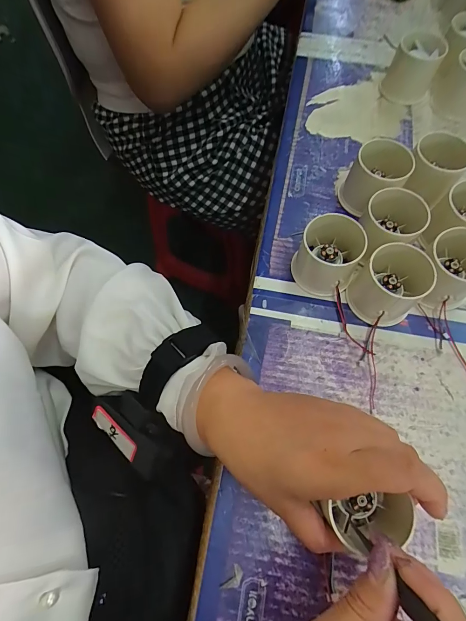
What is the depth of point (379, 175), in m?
0.290
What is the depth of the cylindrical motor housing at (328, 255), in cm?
28.7
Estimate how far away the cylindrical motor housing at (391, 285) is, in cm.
27.5
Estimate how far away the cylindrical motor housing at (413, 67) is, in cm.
38.0
